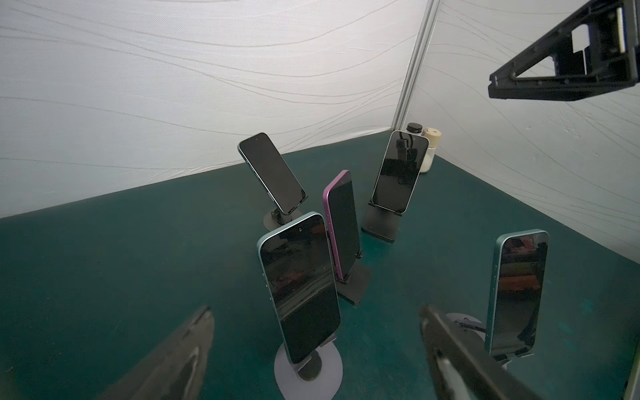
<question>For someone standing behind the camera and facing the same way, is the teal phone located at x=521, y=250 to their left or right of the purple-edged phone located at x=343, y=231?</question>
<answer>Right</answer>
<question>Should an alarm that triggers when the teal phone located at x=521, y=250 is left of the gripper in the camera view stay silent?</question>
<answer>Yes</answer>
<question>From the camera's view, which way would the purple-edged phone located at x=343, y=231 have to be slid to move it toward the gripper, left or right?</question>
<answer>Left</answer>
